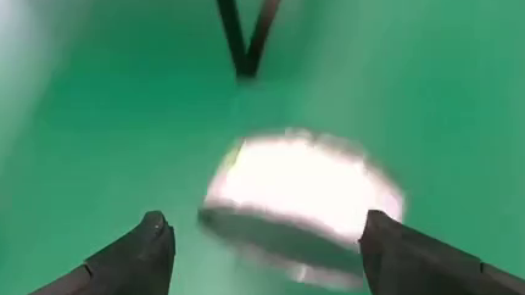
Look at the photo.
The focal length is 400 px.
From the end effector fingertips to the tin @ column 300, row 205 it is 1.2 in.
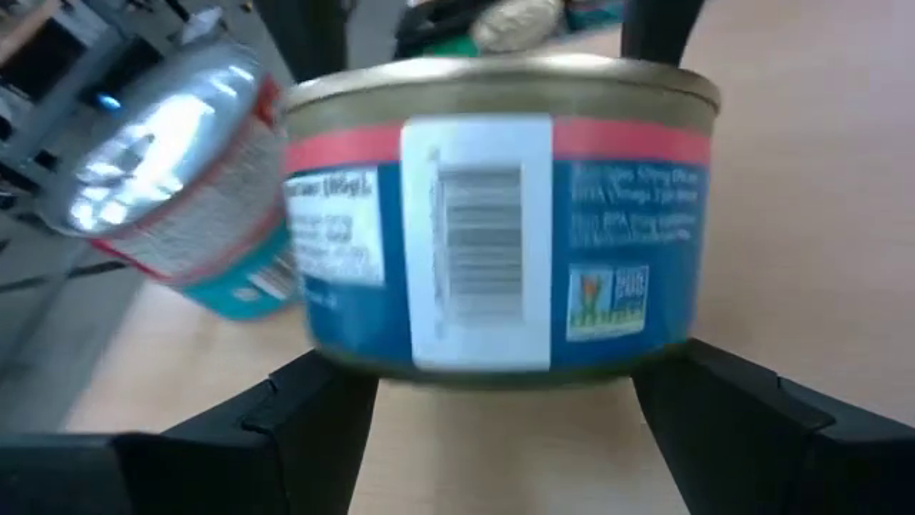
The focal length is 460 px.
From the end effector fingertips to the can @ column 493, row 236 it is 2.0 in.
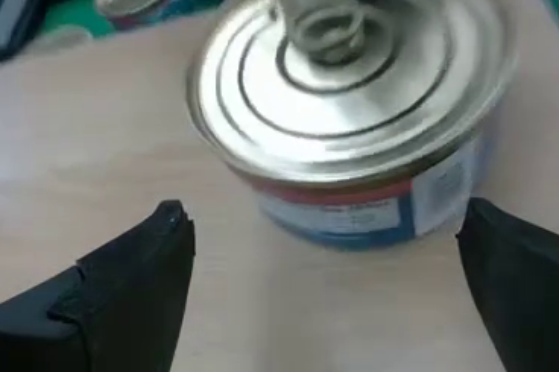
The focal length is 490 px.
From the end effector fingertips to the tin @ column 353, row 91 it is 1.4 in.
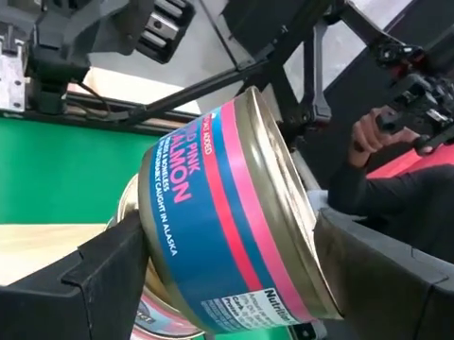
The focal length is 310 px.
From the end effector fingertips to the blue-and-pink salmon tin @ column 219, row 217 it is 1.0 in.
